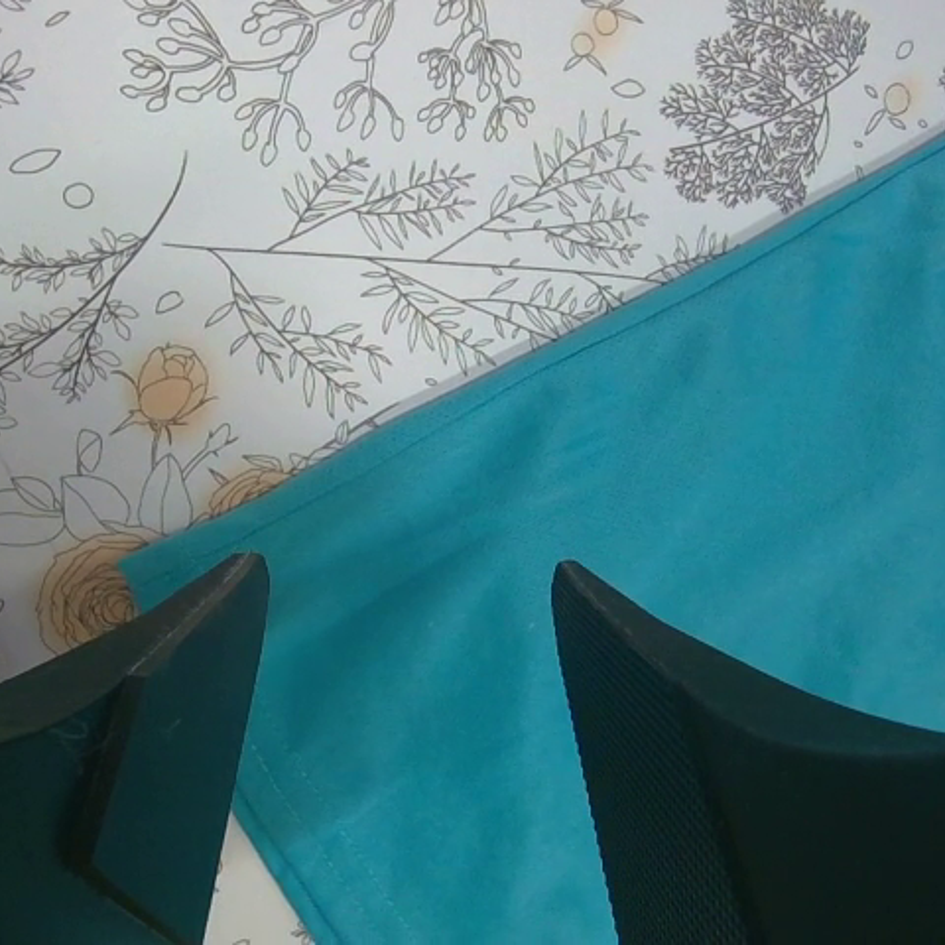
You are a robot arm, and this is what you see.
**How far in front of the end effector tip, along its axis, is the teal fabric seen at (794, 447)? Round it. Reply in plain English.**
I'd say 7 cm.

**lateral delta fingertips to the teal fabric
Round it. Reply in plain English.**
Around 12 cm to the right.

